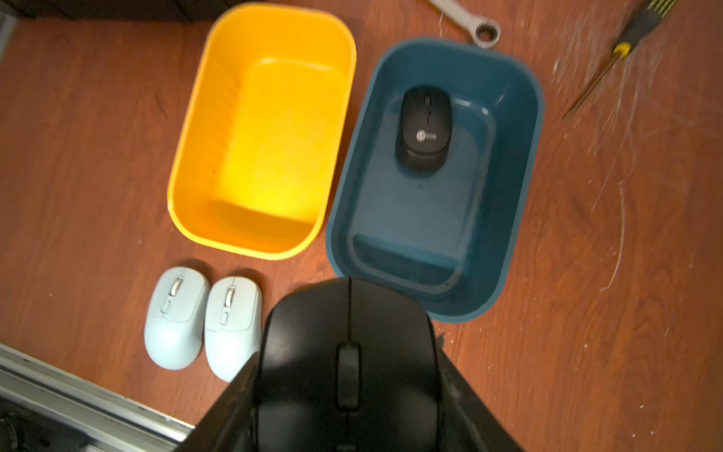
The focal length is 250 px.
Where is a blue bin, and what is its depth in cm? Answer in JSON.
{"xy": [423, 234], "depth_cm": 29.4}
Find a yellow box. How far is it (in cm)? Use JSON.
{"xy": [249, 185], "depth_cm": 31.3}
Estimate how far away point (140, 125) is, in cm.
33.9
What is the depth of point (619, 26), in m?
0.31
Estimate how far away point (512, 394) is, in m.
0.27
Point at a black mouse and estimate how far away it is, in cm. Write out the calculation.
Position in the image: (425, 119)
Endpoints: (399, 126), (450, 132)
Size in the image = √((450 − 399)² + (132 − 126)²) = 51 px
Physical size ≈ 5.5 cm
Depth = focal length × physical size / size in the image = 250 × 5.5 / 51 = 27.0 cm
